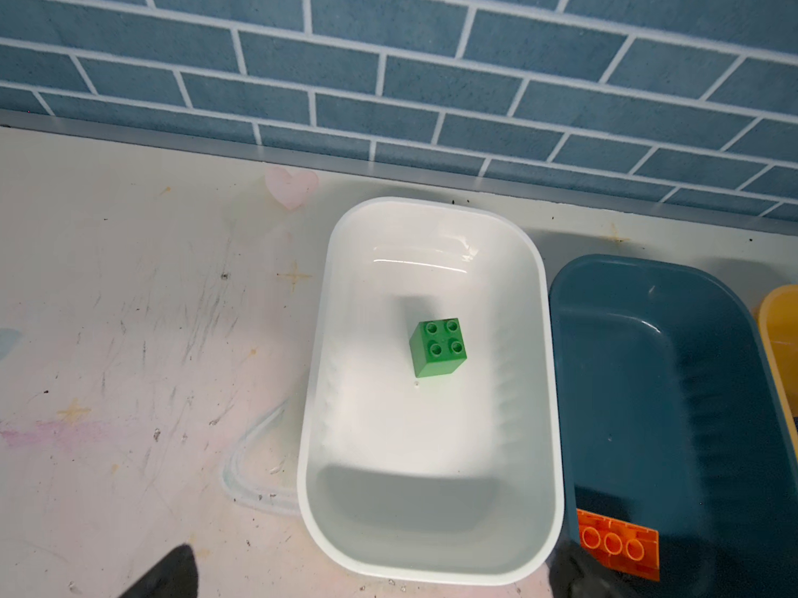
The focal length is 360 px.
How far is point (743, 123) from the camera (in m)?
0.330
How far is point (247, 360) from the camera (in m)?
0.303
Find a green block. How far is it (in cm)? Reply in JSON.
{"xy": [438, 345], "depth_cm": 27.1}
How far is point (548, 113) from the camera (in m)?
0.337
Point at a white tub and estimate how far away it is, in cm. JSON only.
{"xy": [431, 473], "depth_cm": 28.3}
